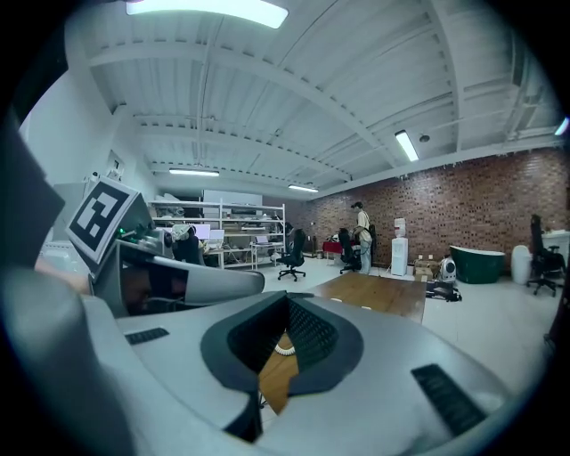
Depth to pixel (397, 152), please. Use metres.
Answer:
approx. 2.28 metres
Find the depth of pixel (352, 132). Use metres.
Answer:
approx. 1.95 metres
distance from pixel (248, 168) to pixel (188, 247) in metres?
Answer:
approx. 2.60 metres
camera to pixel (384, 161) distance pls
Use metres.
Answer:
approx. 2.73 metres
How far do you reckon pixel (339, 249) is from pixel (384, 161) in metres?
Answer:
approx. 2.54 metres
